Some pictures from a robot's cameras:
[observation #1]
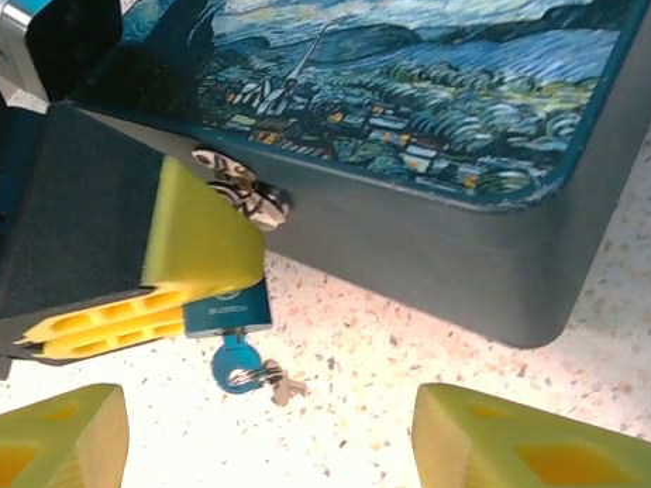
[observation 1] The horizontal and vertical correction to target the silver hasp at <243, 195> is 0.3 inches to the left and 0.3 inches up.
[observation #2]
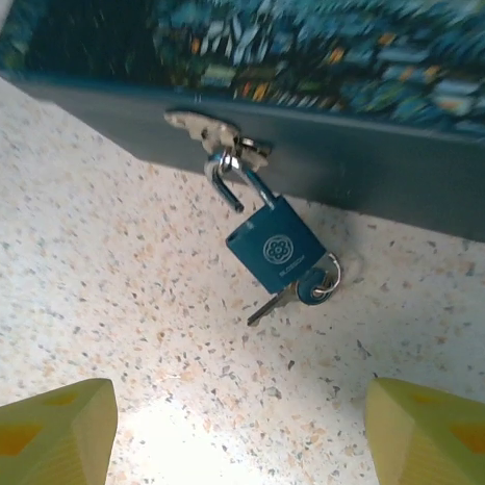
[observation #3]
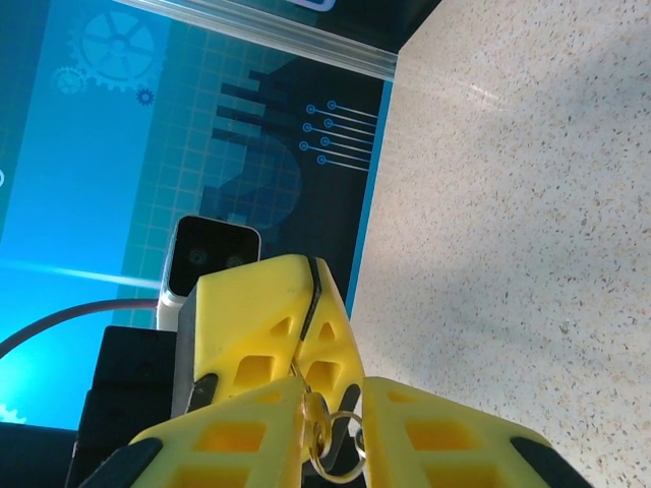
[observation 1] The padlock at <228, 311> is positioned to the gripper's left.
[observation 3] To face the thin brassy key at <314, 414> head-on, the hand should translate 0.2 inches to the left and 0.8 inches down.
